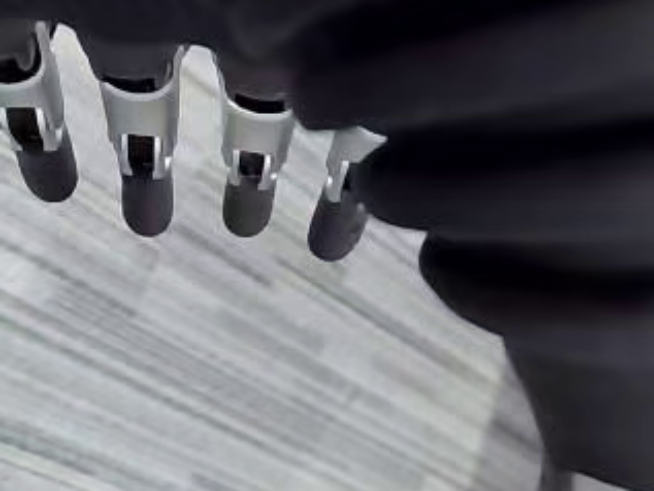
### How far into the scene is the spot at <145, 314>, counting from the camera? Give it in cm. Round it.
63cm

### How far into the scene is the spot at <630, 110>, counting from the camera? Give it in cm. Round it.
7cm

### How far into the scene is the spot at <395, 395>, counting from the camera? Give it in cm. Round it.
79cm

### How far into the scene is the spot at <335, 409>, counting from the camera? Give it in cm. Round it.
74cm

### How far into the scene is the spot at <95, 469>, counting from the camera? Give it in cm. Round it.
57cm

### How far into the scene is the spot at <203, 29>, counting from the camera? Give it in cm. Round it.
10cm

